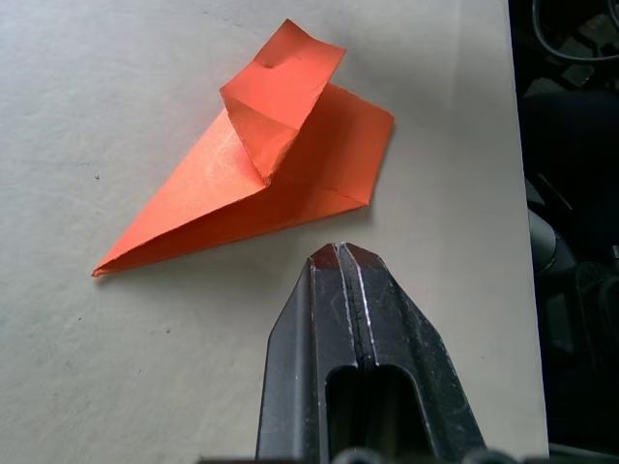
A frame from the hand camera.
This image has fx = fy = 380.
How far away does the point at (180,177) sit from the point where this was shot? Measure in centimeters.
13
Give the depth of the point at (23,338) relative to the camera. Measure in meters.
0.10
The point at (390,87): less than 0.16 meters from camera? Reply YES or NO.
NO.
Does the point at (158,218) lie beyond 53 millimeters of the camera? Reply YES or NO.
YES.
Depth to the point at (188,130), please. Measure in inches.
6
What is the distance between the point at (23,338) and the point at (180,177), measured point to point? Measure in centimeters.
7
